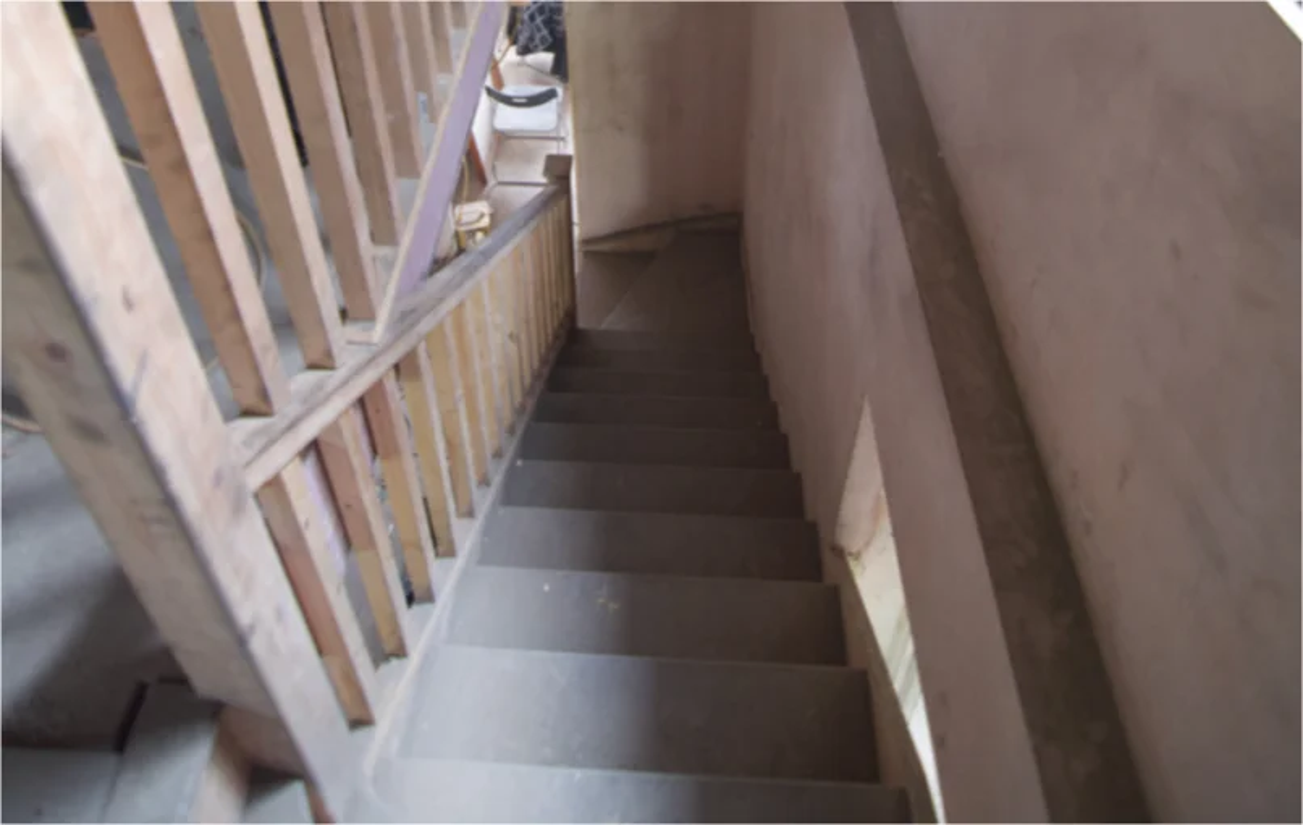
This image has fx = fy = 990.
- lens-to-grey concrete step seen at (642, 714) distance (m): 1.83
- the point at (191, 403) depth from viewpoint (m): 1.07
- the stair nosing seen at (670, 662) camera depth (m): 1.90
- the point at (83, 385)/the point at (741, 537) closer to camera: point at (83, 385)
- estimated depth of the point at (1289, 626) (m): 0.81
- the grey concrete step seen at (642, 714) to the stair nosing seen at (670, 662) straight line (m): 0.12
